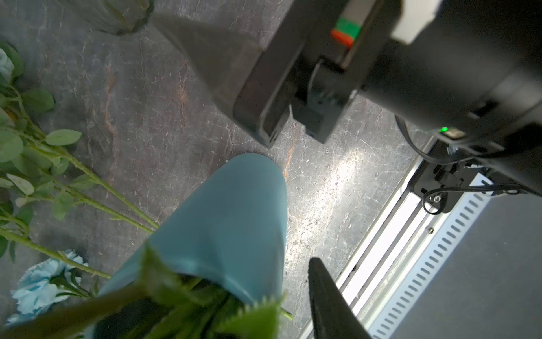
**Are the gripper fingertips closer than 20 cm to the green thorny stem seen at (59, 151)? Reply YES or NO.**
NO.

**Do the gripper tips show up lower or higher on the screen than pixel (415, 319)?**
Higher.

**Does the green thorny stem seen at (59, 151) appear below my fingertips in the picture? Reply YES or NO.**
NO.

